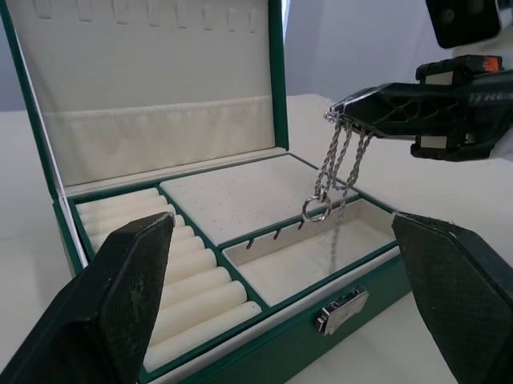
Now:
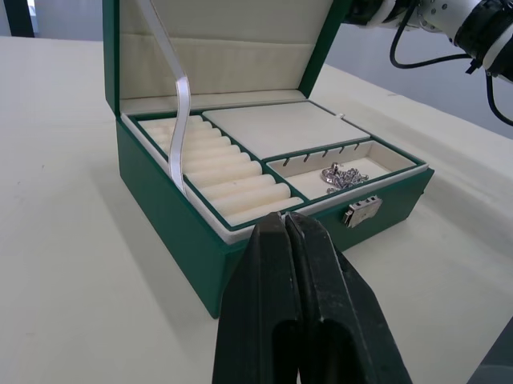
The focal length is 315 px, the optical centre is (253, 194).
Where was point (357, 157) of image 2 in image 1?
[345, 220]
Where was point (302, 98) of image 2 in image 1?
[280, 152]
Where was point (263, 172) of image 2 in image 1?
[217, 264]
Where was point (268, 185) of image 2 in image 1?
[220, 285]
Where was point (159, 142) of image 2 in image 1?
[92, 233]
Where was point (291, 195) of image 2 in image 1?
[247, 299]
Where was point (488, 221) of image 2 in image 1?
out of view
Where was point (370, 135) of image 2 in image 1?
[358, 193]
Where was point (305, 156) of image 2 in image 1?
[275, 232]
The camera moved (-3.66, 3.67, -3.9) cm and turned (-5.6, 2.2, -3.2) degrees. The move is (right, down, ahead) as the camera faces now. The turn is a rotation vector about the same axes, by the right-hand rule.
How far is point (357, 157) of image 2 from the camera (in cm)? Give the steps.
In image 1: (345, 220)
Lens distortion: small
With the camera's turn undone = (345, 220) rotated by (5.6, -2.2, 3.2) degrees = (331, 194)
Shift in y = 194 − 157 = 37 px
Pixels from centre = 194 − 194 = 0 px
Depth = (focal length × move down − pixels from centre × move ahead) ÷ shift = (315 × 3.67 − 0 × (-3.9)) ÷ 37 = (1156.05 − 0) ÷ 37 = 1156.05 ÷ 37 = 31.2 cm
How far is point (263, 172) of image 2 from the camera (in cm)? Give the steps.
In image 1: (217, 264)
Lens distortion: small
With the camera's turn undone = (217, 264) rotated by (5.6, -2.2, 3.2) degrees = (202, 230)
Shift in x = 202 − 263 = -61 px
Pixels from centre = 202 − 253 = -51 px
Depth = (focal length × move right − pixels from centre × move ahead) ÷ shift = (315 × (-3.66) − (-51) × (-3.9)) ÷ (-61) = (-1152.9 − 198.9) ÷ (-61) = -1351.8 ÷ (-61) = 22.2 cm
